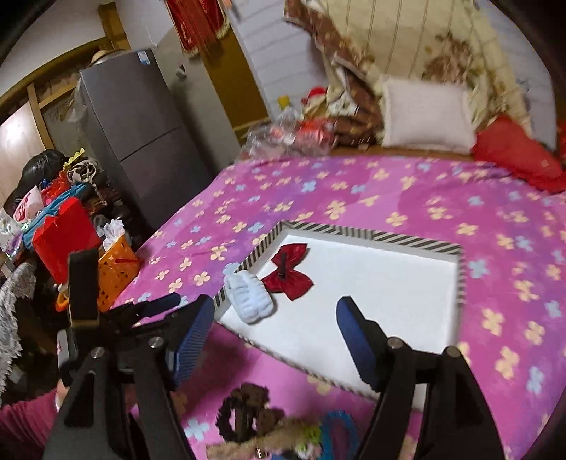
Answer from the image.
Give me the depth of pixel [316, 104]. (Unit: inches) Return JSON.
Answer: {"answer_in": 34.6}
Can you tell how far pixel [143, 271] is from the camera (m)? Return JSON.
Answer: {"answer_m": 0.542}
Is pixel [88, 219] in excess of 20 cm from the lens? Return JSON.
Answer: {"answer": true}
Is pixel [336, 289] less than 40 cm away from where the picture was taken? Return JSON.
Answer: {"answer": true}
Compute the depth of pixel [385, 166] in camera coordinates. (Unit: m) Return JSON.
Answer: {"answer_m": 0.526}
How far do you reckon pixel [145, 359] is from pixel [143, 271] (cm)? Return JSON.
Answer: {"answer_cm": 58.1}
